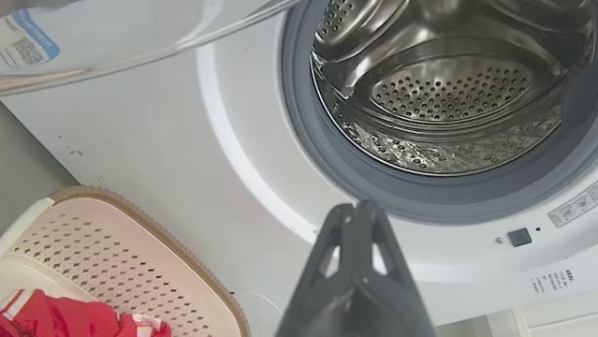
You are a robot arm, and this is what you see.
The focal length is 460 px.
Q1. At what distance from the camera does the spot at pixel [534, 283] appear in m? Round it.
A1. 0.52m

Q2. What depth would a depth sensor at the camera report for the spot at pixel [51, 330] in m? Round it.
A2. 0.49m

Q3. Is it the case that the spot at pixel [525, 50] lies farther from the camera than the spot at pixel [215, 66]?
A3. yep

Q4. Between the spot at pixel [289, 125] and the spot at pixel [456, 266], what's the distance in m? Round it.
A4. 0.27m

